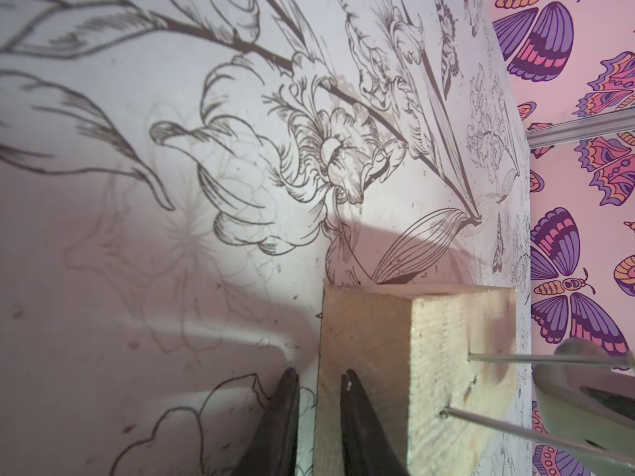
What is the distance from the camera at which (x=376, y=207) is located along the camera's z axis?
14.4 centimetres

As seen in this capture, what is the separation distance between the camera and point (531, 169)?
0.68 m

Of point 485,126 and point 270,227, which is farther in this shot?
point 485,126

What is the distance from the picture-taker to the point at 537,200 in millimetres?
665

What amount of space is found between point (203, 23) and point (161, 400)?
99mm

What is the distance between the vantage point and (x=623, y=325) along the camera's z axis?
534 mm

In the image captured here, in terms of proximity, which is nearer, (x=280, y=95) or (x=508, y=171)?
(x=280, y=95)

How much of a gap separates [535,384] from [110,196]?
0.22 m

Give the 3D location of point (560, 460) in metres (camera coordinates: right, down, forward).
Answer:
(0.520, 0.445, 0.570)

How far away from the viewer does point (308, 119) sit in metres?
0.11

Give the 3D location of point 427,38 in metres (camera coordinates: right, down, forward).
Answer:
(0.084, -0.143, 0.200)

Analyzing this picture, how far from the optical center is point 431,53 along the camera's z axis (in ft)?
0.68

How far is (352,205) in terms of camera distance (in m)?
0.13

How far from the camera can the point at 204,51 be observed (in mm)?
78

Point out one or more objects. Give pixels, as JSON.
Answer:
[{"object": "wood block", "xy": [449, 350]}]

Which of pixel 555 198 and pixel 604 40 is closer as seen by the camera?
pixel 604 40

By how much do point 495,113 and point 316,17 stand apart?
0.37 metres

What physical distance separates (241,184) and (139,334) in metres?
0.05
